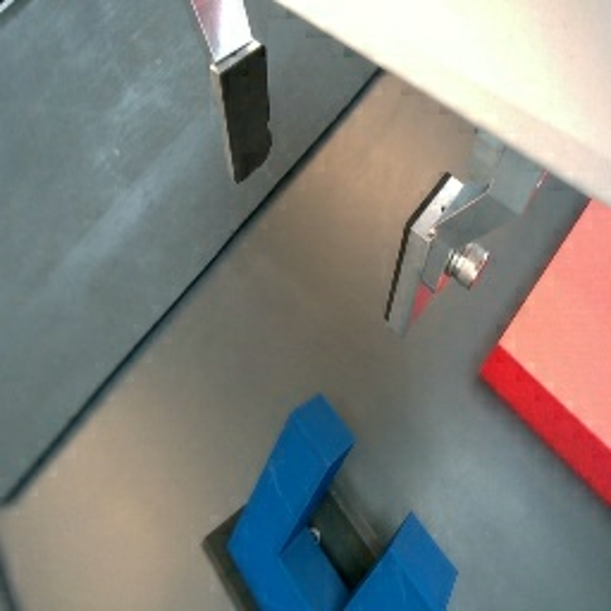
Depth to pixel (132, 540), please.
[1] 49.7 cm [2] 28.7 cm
2

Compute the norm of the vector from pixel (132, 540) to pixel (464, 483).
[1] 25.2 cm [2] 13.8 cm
1

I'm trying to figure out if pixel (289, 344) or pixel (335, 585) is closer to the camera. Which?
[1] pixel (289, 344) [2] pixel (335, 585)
2

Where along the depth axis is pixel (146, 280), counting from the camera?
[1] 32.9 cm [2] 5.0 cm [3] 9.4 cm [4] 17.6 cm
1

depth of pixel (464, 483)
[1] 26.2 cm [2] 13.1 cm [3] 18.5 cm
1

